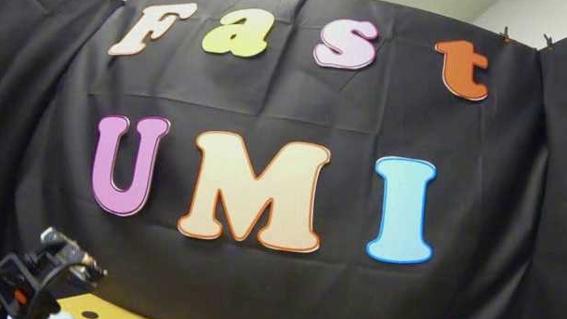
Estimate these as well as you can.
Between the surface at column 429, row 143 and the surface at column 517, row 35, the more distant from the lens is the surface at column 517, row 35.
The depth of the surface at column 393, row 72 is 84 cm.
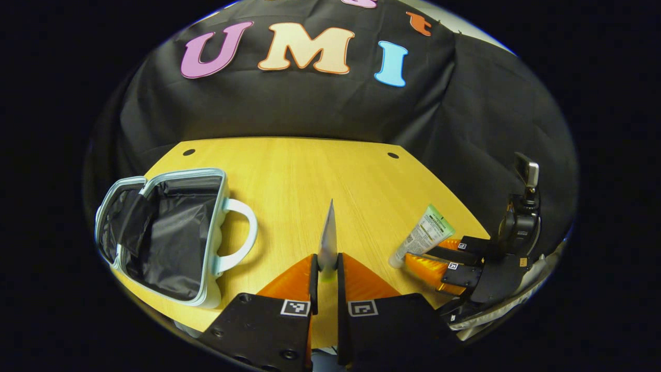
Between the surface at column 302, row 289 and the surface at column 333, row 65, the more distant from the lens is the surface at column 333, row 65.
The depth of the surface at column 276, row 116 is 59 cm.
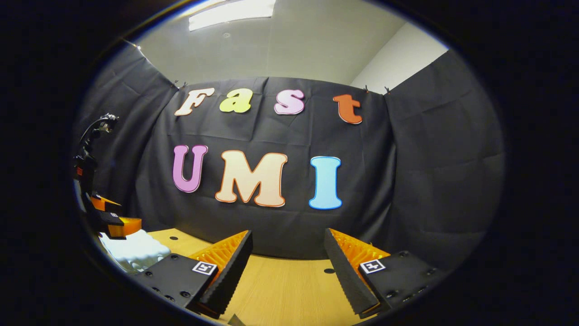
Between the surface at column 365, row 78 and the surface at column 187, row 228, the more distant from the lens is the surface at column 365, row 78.
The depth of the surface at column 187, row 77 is 179 cm.
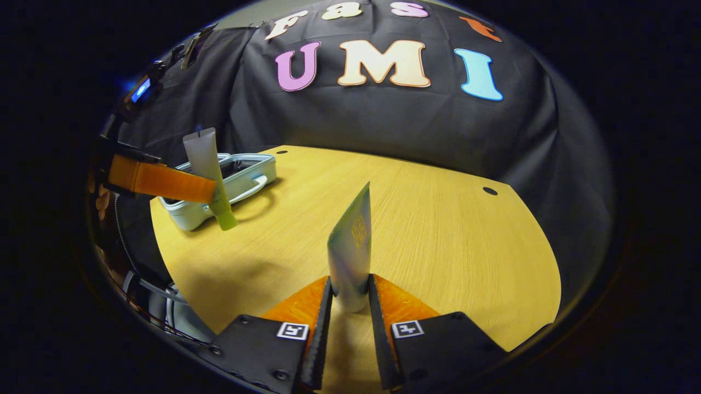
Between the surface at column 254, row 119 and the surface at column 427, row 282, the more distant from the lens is the surface at column 254, row 119.
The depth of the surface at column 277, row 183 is 46 cm.
